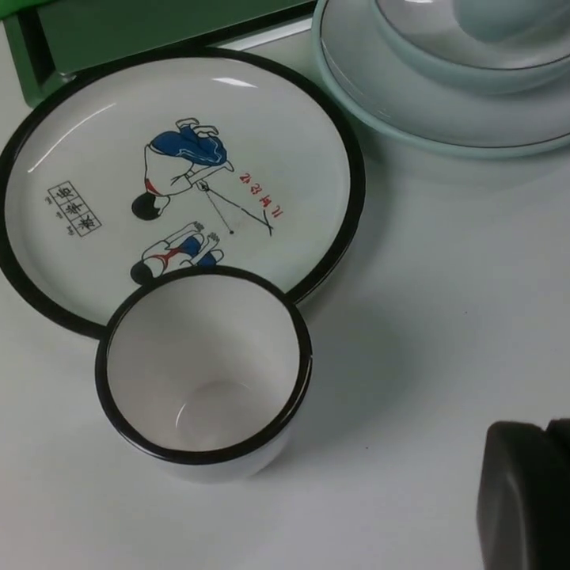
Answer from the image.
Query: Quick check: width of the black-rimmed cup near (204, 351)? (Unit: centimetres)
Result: 7.4 centimetres
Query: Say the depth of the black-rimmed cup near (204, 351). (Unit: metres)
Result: 0.301 metres
